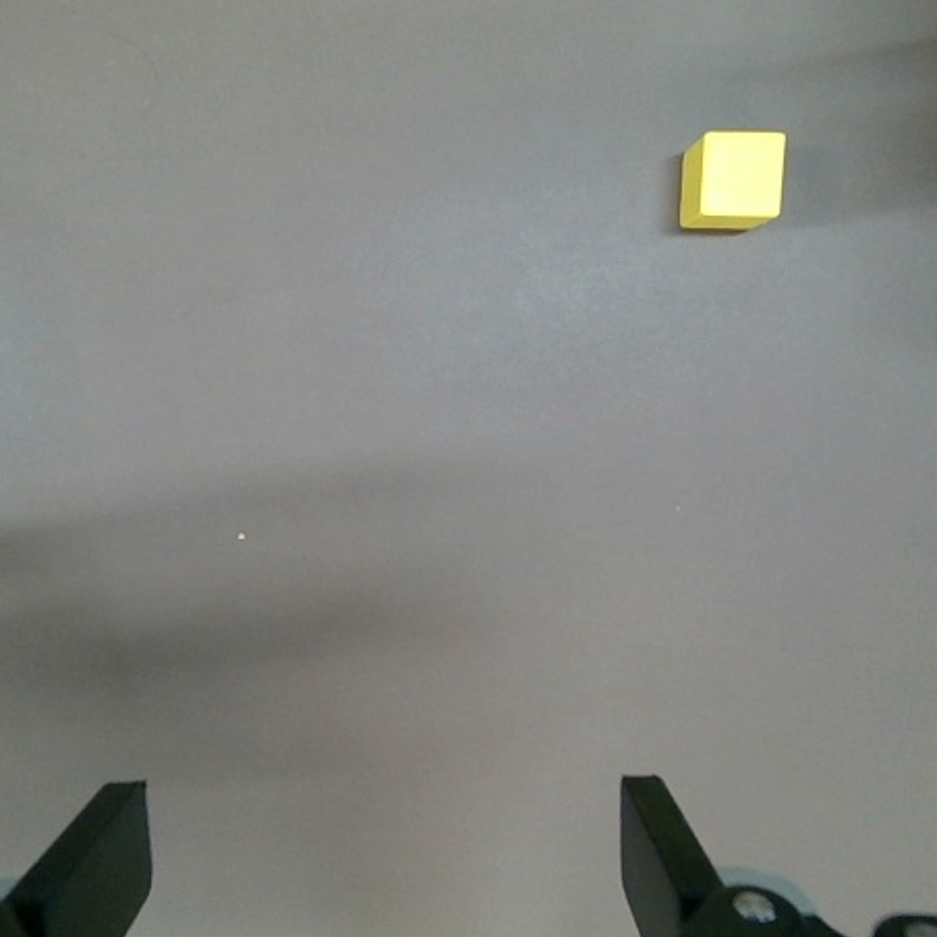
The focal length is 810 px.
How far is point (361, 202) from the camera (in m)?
0.540
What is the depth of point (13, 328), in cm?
56.2
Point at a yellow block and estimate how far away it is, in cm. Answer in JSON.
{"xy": [730, 166], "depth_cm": 48.7}
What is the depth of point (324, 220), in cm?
54.3
